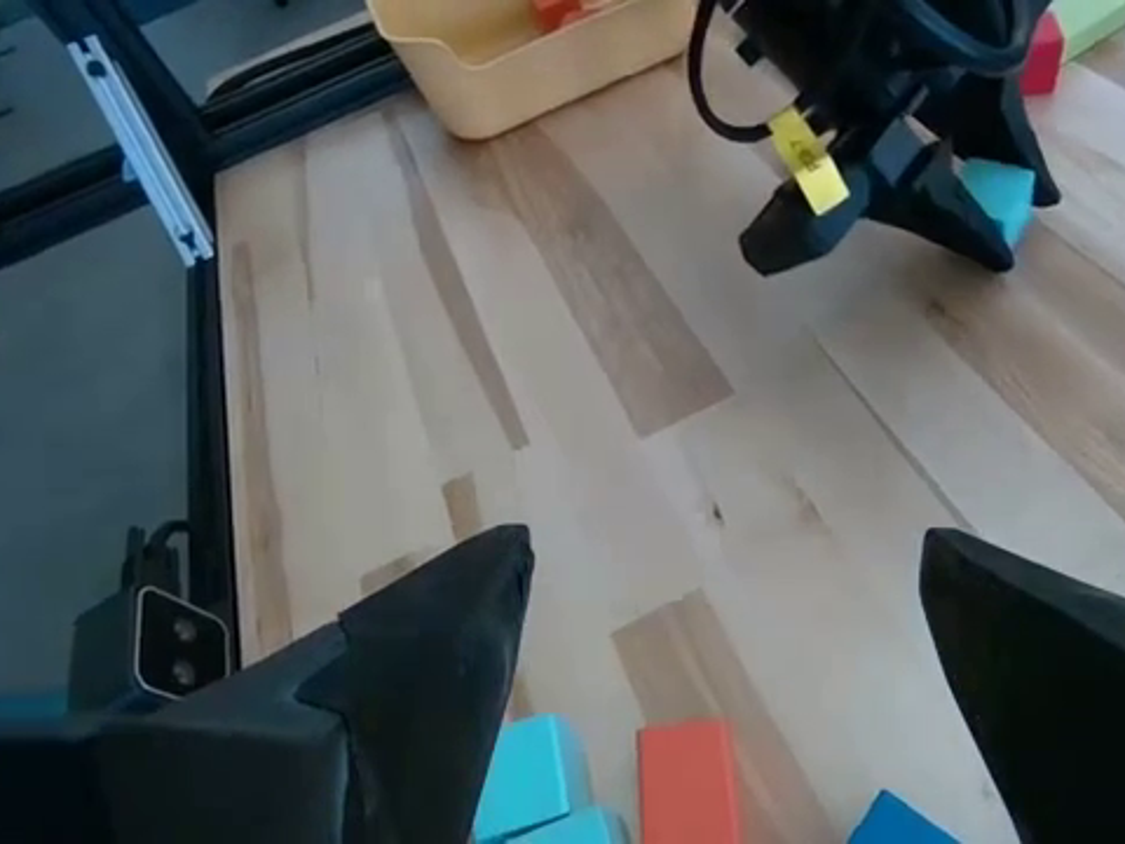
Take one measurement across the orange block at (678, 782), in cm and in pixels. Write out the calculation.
Physical size ≈ 2.8 cm
Edges: (641, 783), (735, 781)
Size in the image = √((735 - 641)² + (783 - 781)²) = 94 px
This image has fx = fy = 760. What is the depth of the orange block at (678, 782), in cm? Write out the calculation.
Depth = focal length · physical size / size in the image = 760 · 2.8 / 94 = 22.6 cm
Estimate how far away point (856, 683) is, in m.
0.249
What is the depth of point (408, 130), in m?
0.553
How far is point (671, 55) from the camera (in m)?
0.518
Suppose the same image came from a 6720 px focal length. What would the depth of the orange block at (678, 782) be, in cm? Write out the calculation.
Depth = focal length · physical size / size in the image = 6720 · 2.8 / 94 = 200.2 cm
